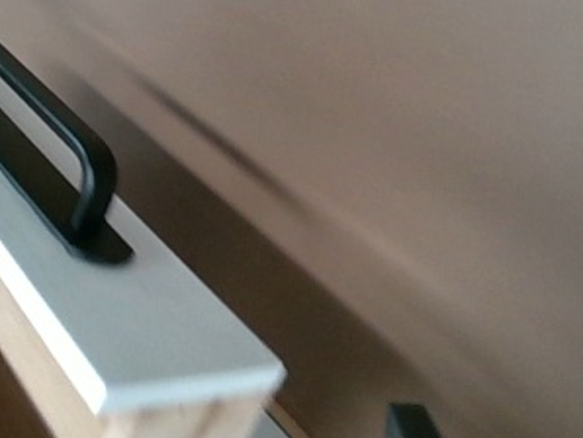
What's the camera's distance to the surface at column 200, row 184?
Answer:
46.6 cm.
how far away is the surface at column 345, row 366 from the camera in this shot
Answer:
39.6 cm.
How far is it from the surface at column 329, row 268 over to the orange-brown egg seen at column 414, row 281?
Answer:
Not in the image.
